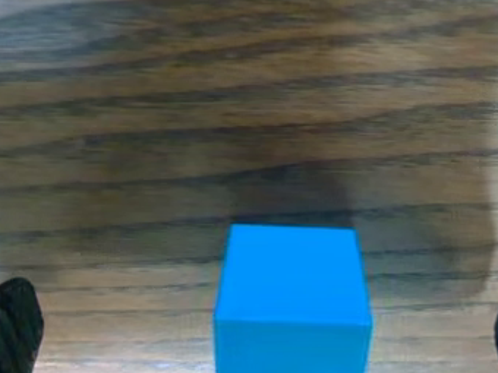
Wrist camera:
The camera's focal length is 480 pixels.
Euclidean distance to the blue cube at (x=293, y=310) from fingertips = 0.02 meters
